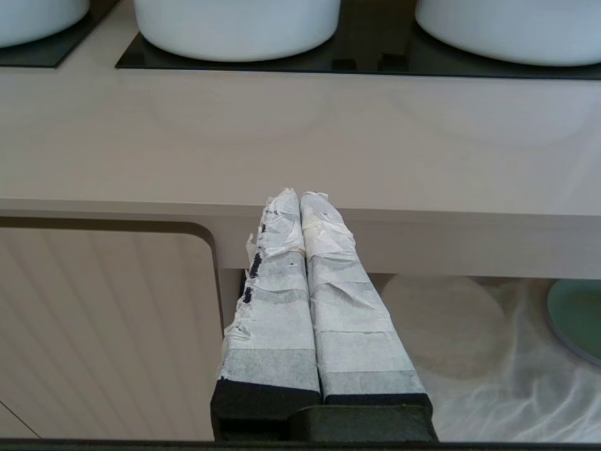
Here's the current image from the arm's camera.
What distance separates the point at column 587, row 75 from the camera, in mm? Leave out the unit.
573

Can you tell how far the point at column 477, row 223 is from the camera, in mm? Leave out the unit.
366

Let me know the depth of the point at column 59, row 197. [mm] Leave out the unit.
331

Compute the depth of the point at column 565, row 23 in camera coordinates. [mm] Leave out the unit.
531

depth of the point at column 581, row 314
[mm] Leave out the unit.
773

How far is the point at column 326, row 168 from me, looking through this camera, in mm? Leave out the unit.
391

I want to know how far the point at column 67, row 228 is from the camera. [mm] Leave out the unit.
343

